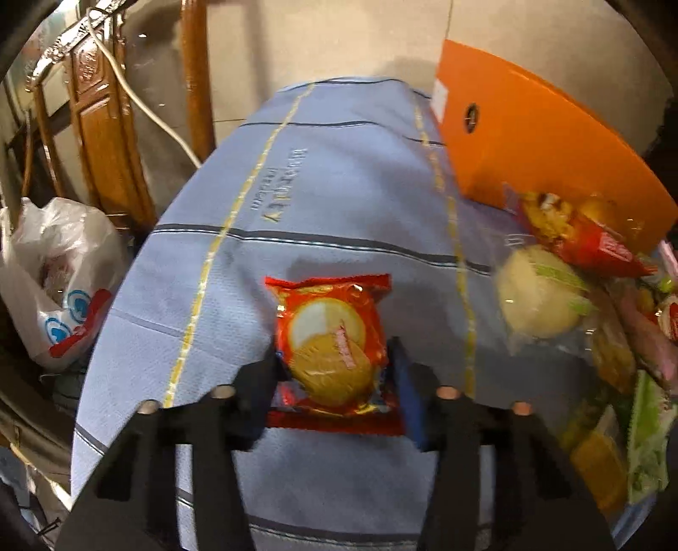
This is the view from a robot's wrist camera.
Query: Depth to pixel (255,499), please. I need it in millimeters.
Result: 86
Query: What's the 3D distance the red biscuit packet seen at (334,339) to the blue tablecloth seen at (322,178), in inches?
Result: 5.4
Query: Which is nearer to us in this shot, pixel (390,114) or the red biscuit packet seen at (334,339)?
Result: red biscuit packet seen at (334,339)
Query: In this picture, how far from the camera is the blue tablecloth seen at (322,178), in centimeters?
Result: 19.3
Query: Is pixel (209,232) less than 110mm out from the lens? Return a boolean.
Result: false
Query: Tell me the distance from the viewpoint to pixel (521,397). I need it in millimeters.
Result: 110
